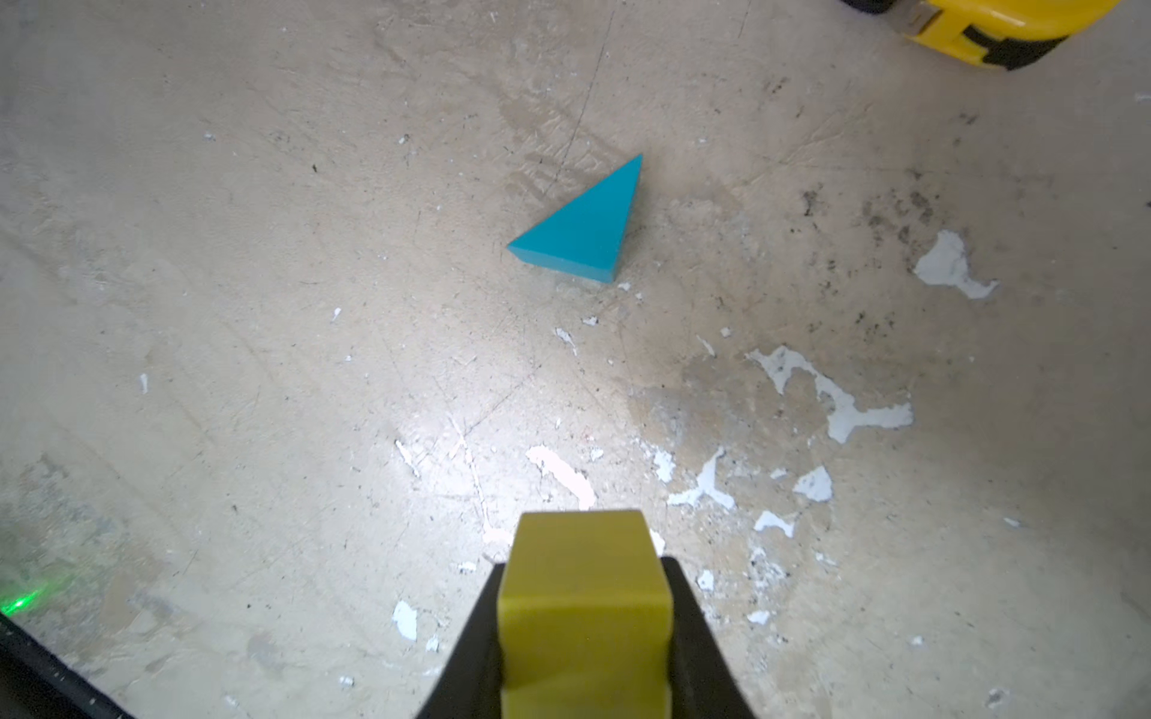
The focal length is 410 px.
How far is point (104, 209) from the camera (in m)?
0.19
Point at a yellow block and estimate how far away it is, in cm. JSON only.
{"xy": [585, 592], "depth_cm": 7.0}
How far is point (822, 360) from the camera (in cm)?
16.8
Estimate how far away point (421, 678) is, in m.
0.19
